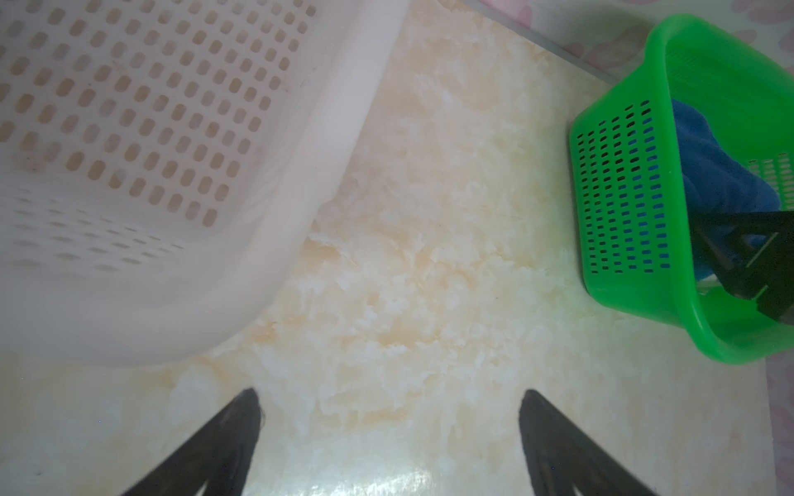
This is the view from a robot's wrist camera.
Does the blue towel @ (715, 174) sit on the left-hand side of the gripper in this picture? -> No
Is the green basket @ (701, 67) leftwards compared to the claw? -> No
As seen by the hand camera, should the hand move up or down to line up on the white basket @ (183, 114)? -> Should be up.
How far forward along the approach axis does the white basket @ (183, 114) sit relative to the gripper's fingertips? -> About 122 mm along the axis.
Which way to the white basket @ (183, 114) from the tool tip, left or right? -> Left, I think.
